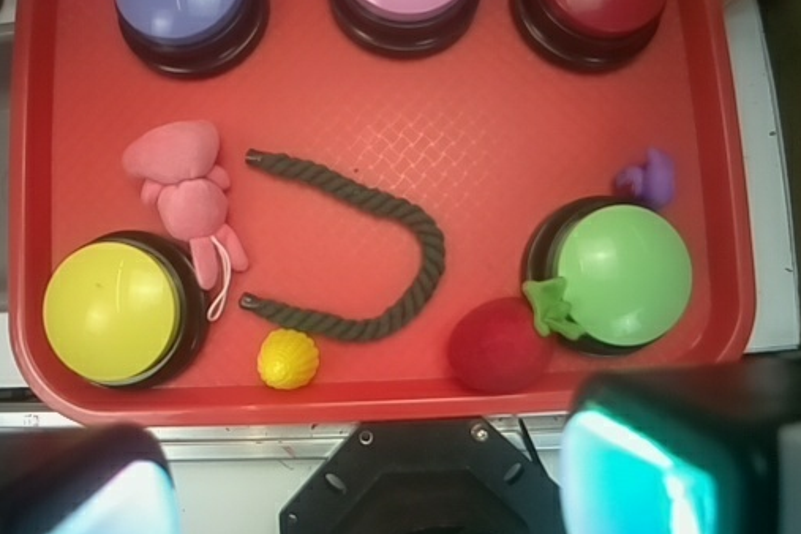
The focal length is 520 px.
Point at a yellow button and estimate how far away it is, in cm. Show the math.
Position in the image: (111, 305)
Edge pixels: (62, 360), (159, 263)
Span in the image = √((159 − 62)² + (360 − 263)²) = 137 px
Physical span ≈ 7.0 cm
Depth = focal length × physical span ÷ span in the image = 520 × 7.0 ÷ 137 = 26.6 cm
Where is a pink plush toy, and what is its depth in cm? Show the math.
Position in the image: (171, 158)
Edge pixels: (158, 129), (240, 271)
Span in the image = √((240 − 158)² + (271 − 129)²) = 164 px
Physical span ≈ 8.6 cm
Depth = focal length × physical span ÷ span in the image = 520 × 8.6 ÷ 164 = 27.3 cm
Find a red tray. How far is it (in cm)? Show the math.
Position in the image: (481, 131)
Edge pixels: (11, 170), (737, 137)
Span in the image = √((737 − 11)² + (170 − 137)²) = 727 px
Physical span ≈ 41.7 cm
Depth = focal length × physical span ÷ span in the image = 520 × 41.7 ÷ 727 = 29.8 cm
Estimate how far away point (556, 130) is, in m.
0.303
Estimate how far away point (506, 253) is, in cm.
29.6
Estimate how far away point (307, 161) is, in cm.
29.4
